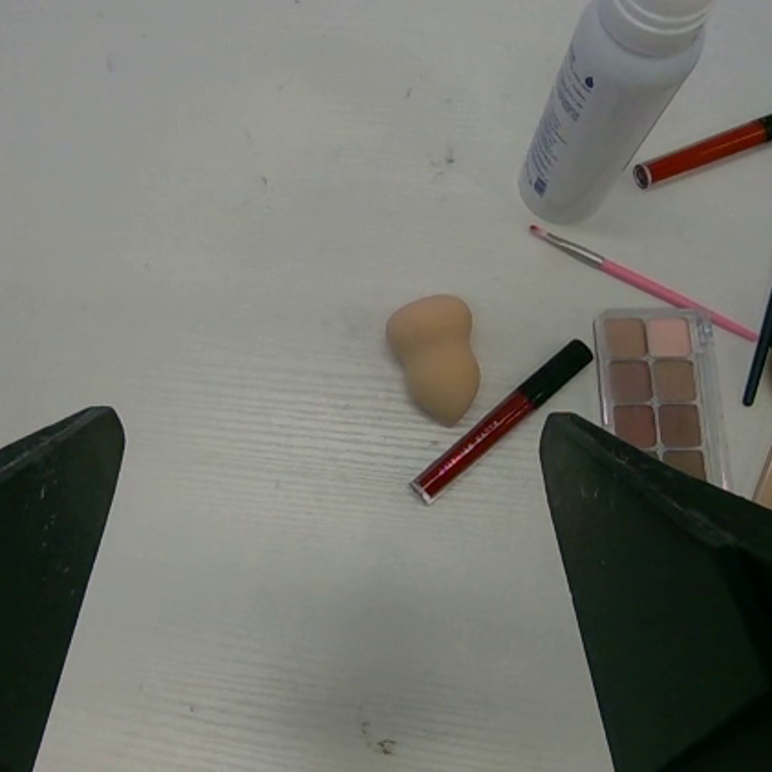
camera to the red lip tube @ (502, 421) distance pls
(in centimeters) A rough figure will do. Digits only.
32
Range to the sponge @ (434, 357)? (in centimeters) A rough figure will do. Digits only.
31
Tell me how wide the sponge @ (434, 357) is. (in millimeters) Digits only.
33
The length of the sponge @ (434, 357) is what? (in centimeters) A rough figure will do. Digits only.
6
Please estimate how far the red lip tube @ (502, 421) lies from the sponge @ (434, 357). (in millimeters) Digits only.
44
